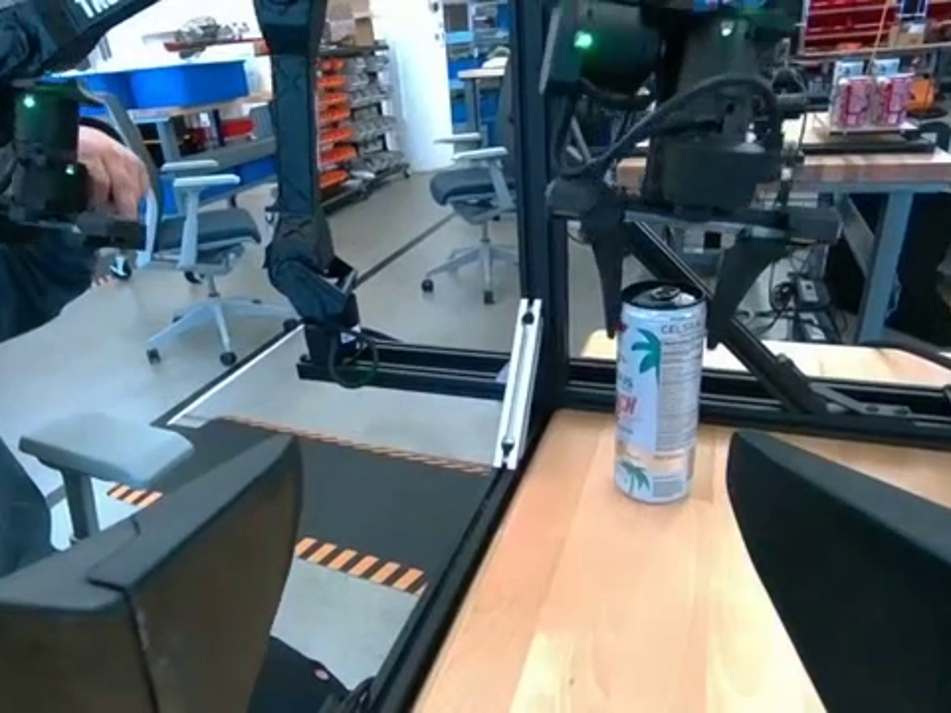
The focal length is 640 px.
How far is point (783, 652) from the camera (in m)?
0.352
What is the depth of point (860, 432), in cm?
51.7
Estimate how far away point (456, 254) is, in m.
3.477
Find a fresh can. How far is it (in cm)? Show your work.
Location: (658, 389)
Opposite edges: (648, 502), (666, 283)
Apparent size = sqrt((666 - 648)^2 + (502 - 283)^2) = 220 px
True size: about 16.1 cm
Depth = focal length * true size / apparent size = 640 * 16.1 / 220 = 46.8 cm
